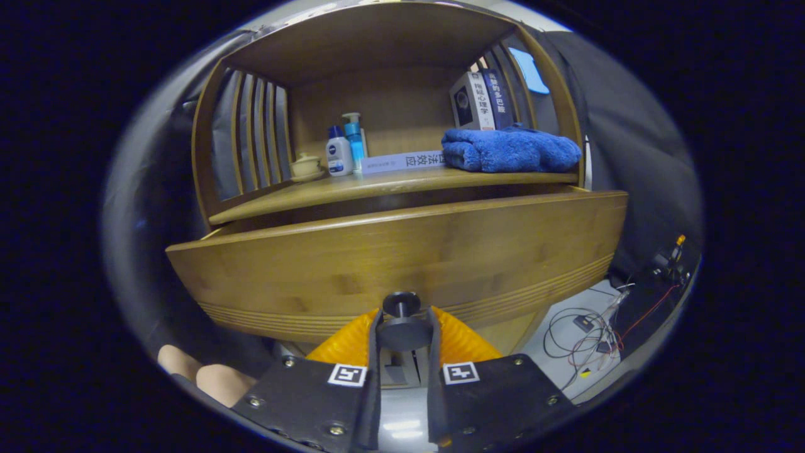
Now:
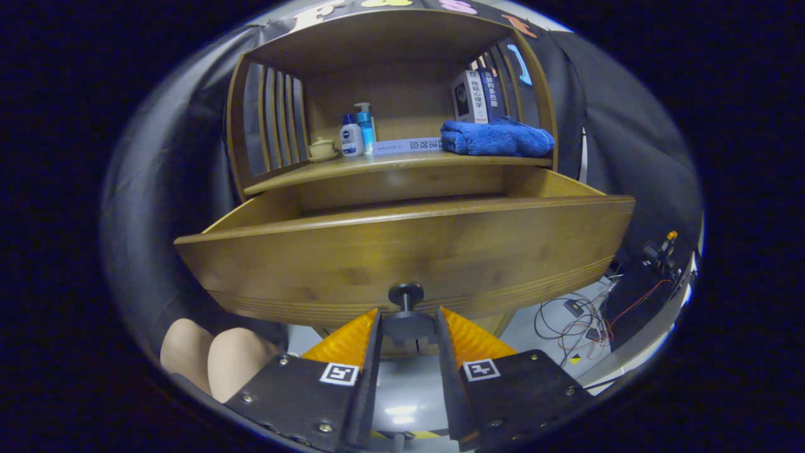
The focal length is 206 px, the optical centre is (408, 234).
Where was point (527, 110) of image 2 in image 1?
[539, 116]
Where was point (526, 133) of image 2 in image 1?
[551, 141]
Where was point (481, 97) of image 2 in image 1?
[486, 102]
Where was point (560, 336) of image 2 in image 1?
[570, 354]
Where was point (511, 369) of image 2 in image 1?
on the gripper
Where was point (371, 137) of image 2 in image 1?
[362, 152]
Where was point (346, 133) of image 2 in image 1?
[332, 148]
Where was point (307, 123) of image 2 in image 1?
[291, 138]
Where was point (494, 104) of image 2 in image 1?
[501, 110]
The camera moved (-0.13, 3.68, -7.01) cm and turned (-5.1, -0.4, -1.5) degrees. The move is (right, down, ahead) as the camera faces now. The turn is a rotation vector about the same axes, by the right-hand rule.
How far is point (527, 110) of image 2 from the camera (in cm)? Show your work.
In image 1: (539, 116)
Lens distortion: too large to triangulate
Depth ≈ 28.9 cm
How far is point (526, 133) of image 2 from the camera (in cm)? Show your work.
In image 1: (551, 141)
Lens distortion: too large to triangulate
Depth ≈ 23.7 cm
